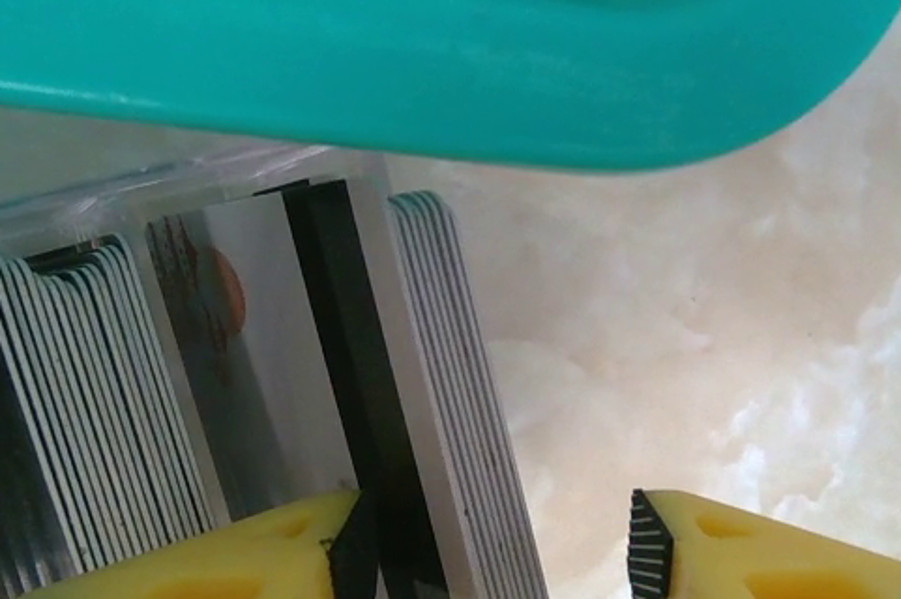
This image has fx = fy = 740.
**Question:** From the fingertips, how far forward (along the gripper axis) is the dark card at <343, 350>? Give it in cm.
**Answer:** 0.8 centimeters.

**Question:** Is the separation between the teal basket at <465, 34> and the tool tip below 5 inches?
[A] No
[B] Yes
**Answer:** B

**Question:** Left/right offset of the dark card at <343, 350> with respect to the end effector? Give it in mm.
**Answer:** Left 20 millimeters.

